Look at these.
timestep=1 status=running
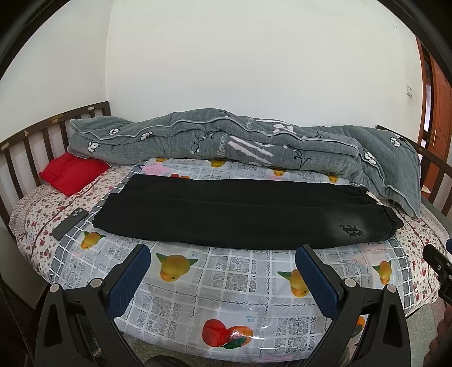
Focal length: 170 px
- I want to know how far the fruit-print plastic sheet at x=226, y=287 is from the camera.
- The fruit-print plastic sheet at x=226, y=287 lies at roughly 27.9 centimetres from the camera.
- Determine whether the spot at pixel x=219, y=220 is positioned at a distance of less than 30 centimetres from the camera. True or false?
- False.
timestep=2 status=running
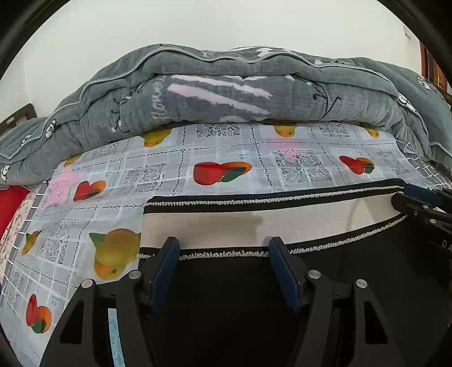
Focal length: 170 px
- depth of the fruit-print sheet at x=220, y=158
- Measured from the camera, the fruit-print sheet at x=220, y=158 is 26.0 centimetres away.
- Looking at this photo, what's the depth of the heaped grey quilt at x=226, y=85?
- The z-distance from the camera to the heaped grey quilt at x=226, y=85 is 25.0 centimetres.
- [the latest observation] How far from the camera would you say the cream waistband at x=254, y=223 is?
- From the look of it, the cream waistband at x=254, y=223 is 12.4 centimetres from the camera.
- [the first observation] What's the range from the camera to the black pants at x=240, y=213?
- The black pants at x=240, y=213 appear at a camera distance of 42.0 centimetres.
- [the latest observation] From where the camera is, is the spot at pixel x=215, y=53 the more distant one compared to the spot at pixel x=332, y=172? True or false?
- True.
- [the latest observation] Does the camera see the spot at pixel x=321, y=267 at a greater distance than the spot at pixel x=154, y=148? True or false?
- False.
